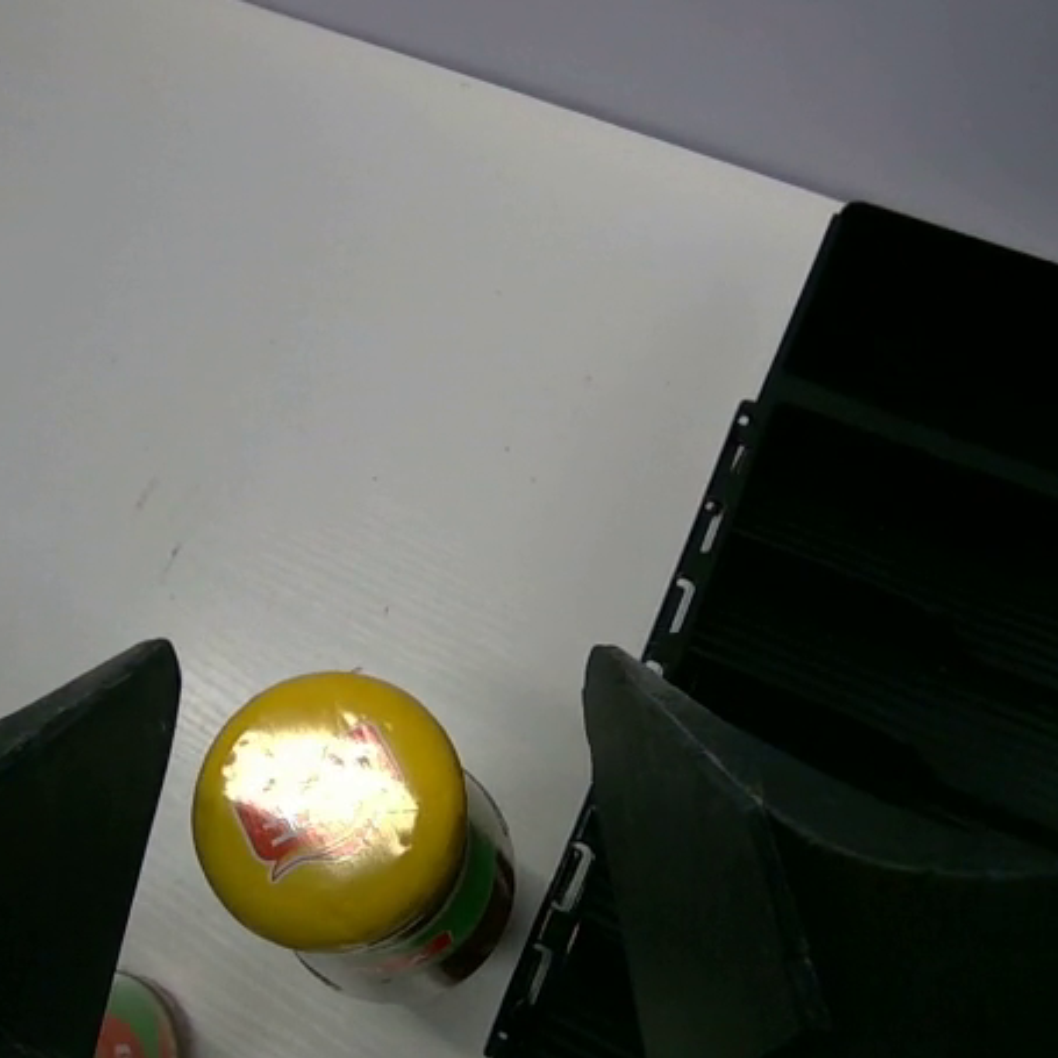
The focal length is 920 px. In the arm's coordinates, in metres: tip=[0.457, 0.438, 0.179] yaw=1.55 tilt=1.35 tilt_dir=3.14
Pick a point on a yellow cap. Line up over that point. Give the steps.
Yellow cap: at (331, 801)
Where the gripper would land: (435, 832)
Gap right in the image ≈ 0.000 m
Gap up in the image ≈ -0.030 m (measured parallel to the ground, though from here the point appears above the landing spot)
Image right, in the arm's axes = (cos(yaw), sin(yaw)) = (cos(1.55), sin(1.55)) = (0.021, 1.000)
Image up, in the arm's axes = (-sin(yaw), cos(yaw)) = (-1.000, 0.021)
Move = gap right · image right + gap up · image up = 0.000 · (0.021, 1.000) + (-0.030) · (-1.000, 0.021) = (0.030, -0.001) m
New position = tip + move = (0.457, 0.438) + (0.030, -0.001) = (0.487, 0.437) m
Length of the move = √(0.030² + (-0.001)²) = 0.030 m
Already lined up (within 0.02 m)? 0.030 ≥ 0.02, so no
